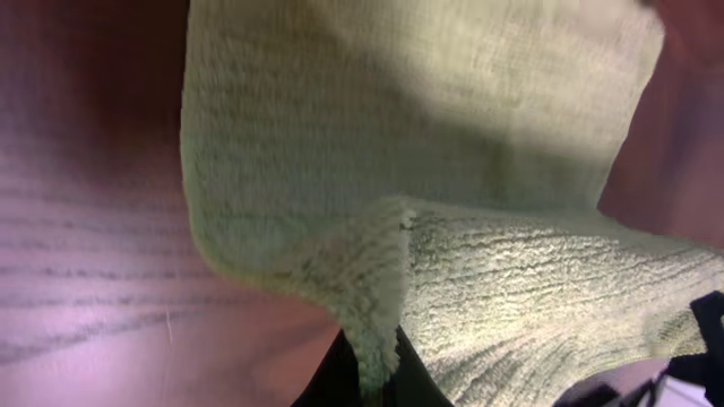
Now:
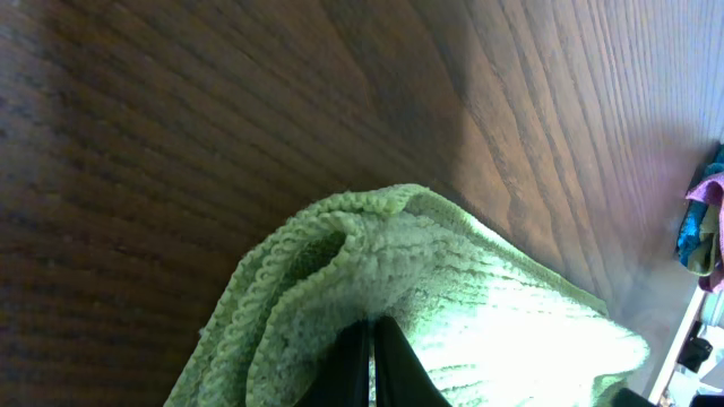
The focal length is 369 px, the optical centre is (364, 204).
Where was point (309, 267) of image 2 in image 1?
moved
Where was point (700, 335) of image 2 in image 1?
out of view
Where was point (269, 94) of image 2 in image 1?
out of view
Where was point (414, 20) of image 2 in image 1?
out of view
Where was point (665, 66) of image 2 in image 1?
out of view
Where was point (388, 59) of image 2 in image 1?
out of view
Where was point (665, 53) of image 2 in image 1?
out of view
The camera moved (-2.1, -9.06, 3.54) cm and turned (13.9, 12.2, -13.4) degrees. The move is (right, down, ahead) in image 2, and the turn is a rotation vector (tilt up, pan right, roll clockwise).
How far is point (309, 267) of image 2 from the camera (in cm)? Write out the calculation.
In image 1: it moved, so can't triangulate
Depth by eye ≈ 8.0 cm
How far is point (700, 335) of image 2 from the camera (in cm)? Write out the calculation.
In image 1: out of view, so can't triangulate
Depth by eye ≈ 106.0 cm
